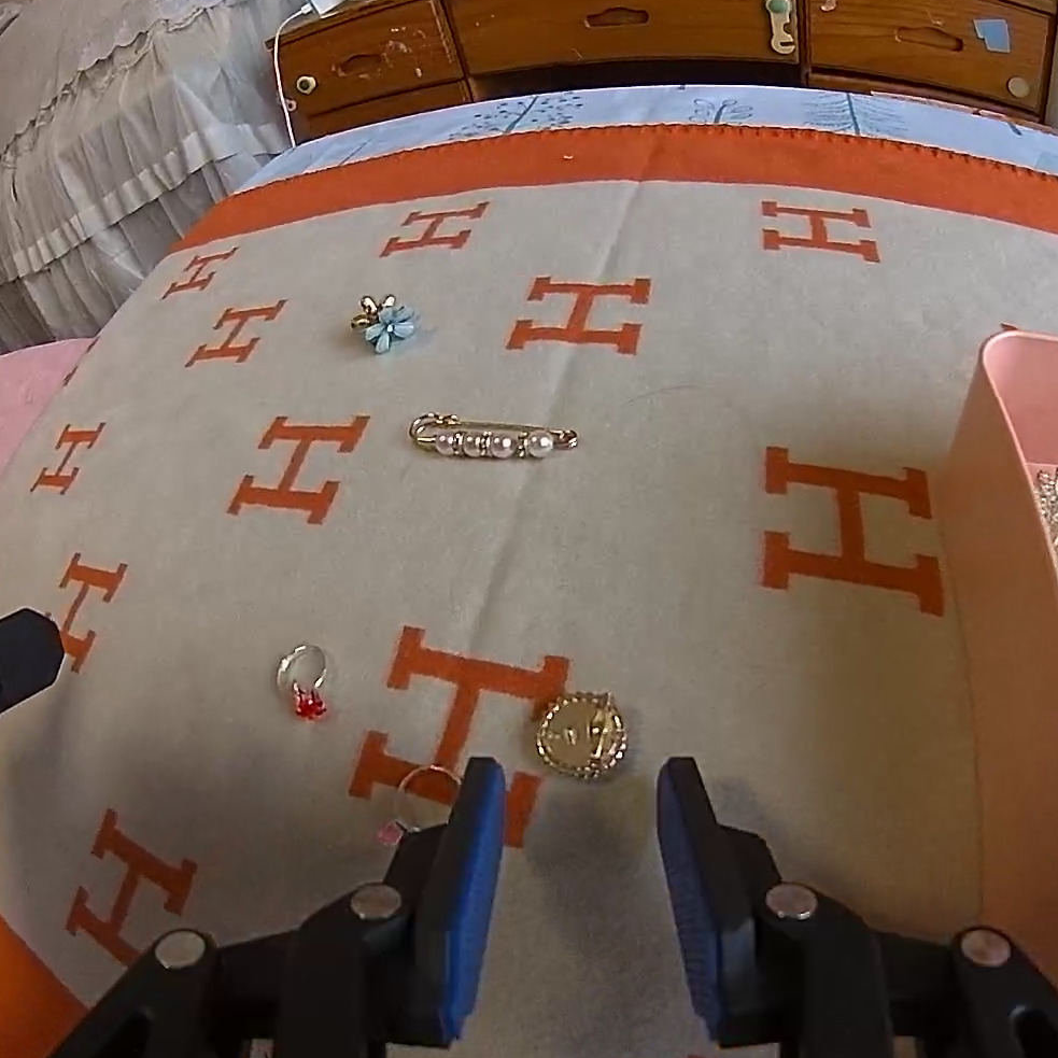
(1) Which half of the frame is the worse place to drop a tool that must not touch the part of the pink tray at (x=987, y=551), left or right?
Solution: right
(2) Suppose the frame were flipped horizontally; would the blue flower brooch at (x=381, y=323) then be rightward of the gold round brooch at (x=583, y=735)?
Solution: yes
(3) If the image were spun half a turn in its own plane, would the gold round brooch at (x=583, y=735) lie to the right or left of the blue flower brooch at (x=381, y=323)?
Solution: left
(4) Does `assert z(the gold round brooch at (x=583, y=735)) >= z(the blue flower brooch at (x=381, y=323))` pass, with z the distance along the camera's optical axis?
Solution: no
